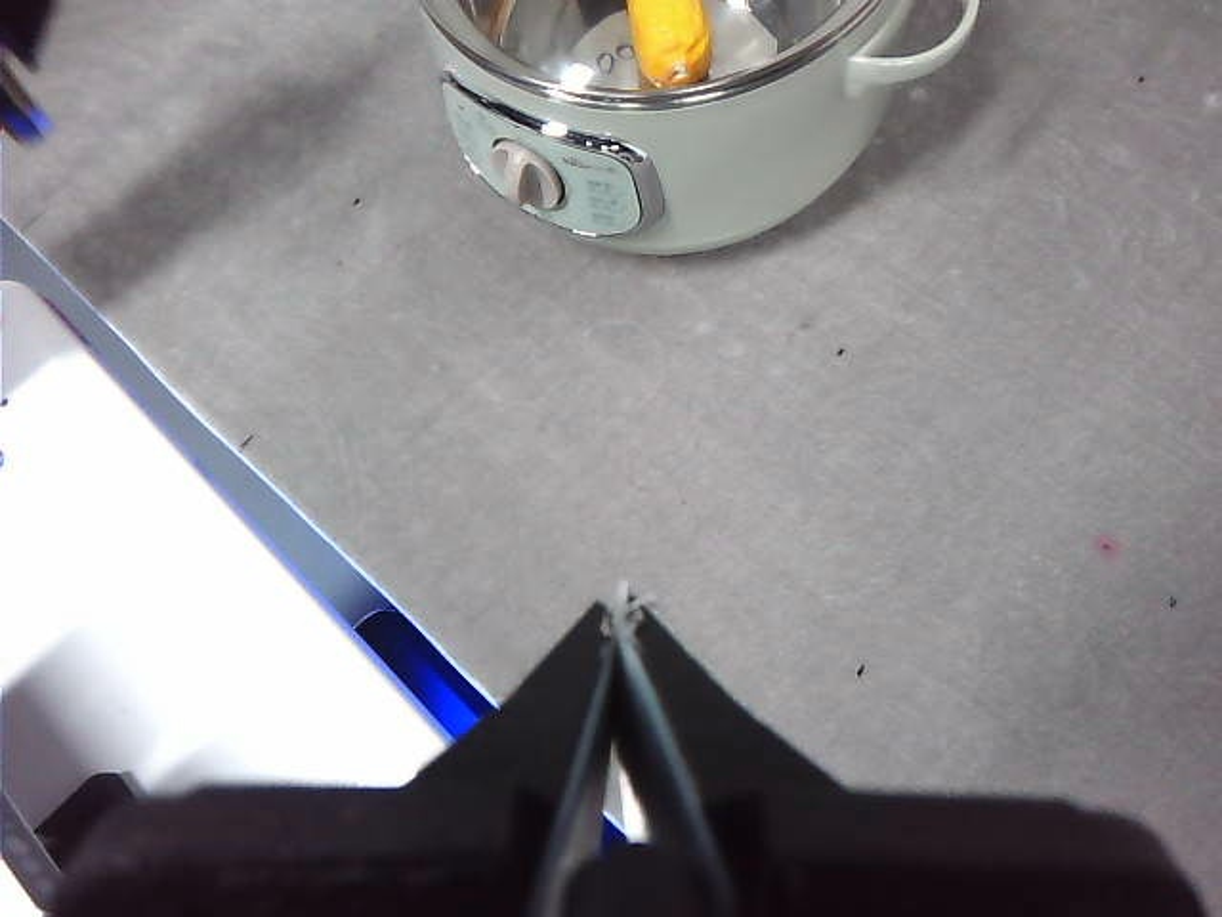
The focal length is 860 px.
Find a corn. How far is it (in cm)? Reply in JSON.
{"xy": [667, 35], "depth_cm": 42.7}
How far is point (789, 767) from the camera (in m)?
0.08
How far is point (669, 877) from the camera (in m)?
0.07
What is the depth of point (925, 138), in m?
0.49
